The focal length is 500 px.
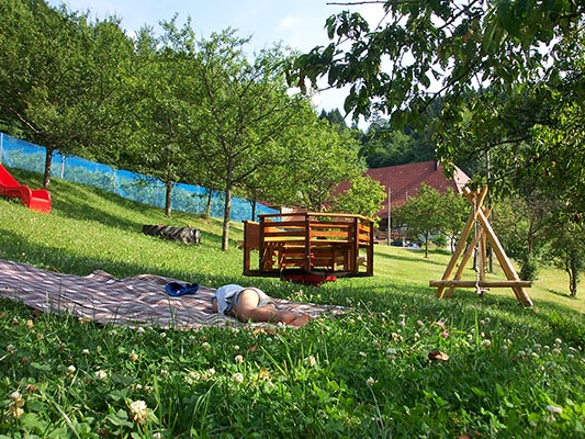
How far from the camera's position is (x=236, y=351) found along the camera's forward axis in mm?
3045

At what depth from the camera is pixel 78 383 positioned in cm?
221

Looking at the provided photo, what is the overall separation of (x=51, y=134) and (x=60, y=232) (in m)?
8.79

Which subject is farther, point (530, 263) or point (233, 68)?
point (530, 263)

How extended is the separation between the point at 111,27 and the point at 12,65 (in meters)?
4.93

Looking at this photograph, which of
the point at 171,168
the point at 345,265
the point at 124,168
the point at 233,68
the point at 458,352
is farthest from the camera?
the point at 124,168

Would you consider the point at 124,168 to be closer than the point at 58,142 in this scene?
No

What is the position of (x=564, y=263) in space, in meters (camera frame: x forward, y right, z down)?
(28.62, 15.41, 2.52)

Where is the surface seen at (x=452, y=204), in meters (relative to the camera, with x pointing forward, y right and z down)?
(38.90, 12.37, -1.15)

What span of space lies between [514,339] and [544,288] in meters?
29.9

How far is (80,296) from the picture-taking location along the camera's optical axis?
4.88 metres

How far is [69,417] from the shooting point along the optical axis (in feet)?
6.11

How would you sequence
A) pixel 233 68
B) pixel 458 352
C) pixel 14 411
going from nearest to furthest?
pixel 14 411 < pixel 458 352 < pixel 233 68

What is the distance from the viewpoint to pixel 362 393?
2.42m

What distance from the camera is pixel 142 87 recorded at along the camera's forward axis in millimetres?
20123

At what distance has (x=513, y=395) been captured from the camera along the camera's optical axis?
2.25 metres

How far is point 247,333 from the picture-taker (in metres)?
3.62

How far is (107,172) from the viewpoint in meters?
29.1

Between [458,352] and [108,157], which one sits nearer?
[458,352]

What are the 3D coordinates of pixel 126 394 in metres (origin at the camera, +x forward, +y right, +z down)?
(2.05, -0.68, 0.72)

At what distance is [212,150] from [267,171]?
99.1 inches

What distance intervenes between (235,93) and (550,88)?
13199 mm

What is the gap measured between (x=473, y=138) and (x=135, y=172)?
74.5 feet
